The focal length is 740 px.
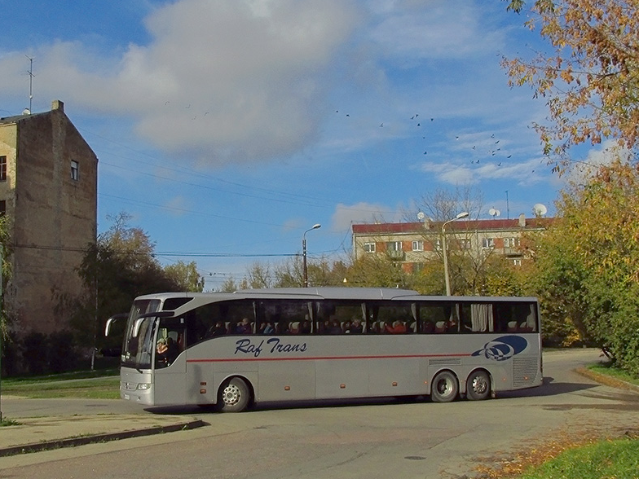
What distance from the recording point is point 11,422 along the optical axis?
1484 cm

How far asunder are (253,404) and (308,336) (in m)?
2.38

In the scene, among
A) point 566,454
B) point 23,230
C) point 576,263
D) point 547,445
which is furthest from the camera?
point 23,230

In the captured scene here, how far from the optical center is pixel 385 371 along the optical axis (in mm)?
21580

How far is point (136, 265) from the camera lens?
5993 cm

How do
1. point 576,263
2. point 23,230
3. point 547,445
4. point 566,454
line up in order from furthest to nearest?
point 23,230 > point 576,263 > point 547,445 > point 566,454

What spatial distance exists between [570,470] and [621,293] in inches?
901

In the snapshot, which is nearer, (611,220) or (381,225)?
(611,220)

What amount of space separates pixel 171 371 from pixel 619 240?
11.1 metres

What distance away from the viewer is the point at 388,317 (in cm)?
2183

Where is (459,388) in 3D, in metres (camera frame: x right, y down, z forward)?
(4.30, 4.58, 22.90)

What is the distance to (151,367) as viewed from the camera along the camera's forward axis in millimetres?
18519

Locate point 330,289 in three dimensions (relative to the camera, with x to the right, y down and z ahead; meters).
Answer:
(0.32, 1.45, 21.41)

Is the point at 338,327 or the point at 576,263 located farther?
the point at 576,263

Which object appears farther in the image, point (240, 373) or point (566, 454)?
point (240, 373)

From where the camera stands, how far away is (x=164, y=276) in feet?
198

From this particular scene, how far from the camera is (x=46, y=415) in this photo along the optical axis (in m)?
18.1

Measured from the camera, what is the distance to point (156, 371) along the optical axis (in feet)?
60.7

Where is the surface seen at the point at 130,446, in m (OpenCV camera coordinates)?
(-3.28, 3.59, 12.82)

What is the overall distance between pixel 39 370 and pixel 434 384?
3371 centimetres

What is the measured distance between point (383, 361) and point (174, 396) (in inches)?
247

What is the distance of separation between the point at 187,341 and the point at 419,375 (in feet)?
23.8

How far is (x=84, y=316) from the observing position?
1874 inches
